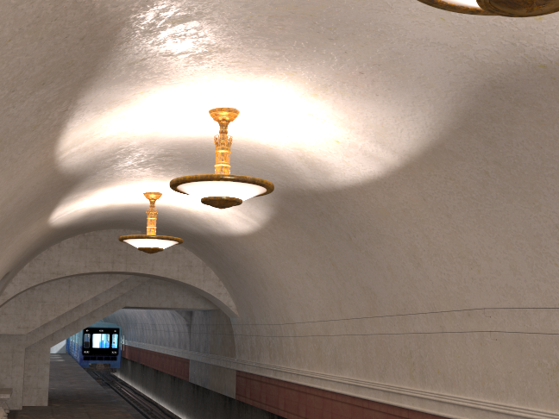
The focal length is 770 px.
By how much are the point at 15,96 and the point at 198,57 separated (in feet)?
5.46

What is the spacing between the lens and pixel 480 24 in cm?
496

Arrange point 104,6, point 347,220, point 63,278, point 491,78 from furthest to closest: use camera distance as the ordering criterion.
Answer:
point 63,278 > point 347,220 > point 491,78 > point 104,6

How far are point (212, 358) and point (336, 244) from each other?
10.6 m

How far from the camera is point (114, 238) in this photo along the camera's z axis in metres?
16.4

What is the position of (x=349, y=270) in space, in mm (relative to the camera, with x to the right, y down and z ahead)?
(954, 830, 10424)

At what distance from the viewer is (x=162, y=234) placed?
16.3 m

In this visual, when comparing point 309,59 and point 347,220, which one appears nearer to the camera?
point 309,59

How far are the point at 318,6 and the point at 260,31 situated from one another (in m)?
0.56

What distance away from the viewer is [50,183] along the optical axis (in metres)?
8.37

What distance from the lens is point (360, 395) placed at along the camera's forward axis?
1088cm

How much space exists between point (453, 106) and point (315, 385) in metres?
7.55

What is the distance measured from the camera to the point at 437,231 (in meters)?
7.90

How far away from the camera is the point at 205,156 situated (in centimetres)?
939

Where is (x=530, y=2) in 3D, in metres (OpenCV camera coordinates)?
(0.87, -0.72, 2.74)

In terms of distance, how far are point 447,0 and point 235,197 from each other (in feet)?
14.1

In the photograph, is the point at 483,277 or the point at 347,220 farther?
the point at 347,220

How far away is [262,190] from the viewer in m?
7.32

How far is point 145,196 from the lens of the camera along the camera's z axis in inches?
471

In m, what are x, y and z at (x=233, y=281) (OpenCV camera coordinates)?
(-0.98, 1.52, 16.07)

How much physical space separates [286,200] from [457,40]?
5225 mm

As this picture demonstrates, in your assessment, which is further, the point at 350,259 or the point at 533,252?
the point at 350,259

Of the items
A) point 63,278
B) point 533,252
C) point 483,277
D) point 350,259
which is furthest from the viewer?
point 63,278
